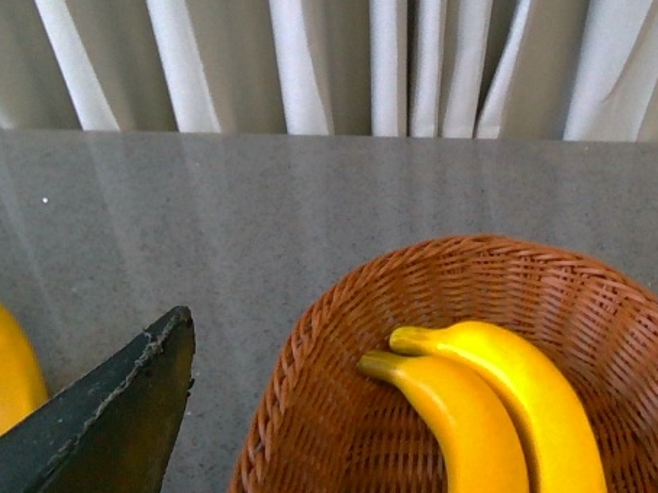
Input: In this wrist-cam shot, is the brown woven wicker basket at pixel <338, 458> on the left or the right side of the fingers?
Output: left
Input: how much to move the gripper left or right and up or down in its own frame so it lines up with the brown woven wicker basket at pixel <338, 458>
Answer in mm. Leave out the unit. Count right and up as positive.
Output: -34, -207
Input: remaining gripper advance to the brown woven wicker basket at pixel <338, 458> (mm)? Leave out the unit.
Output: 121
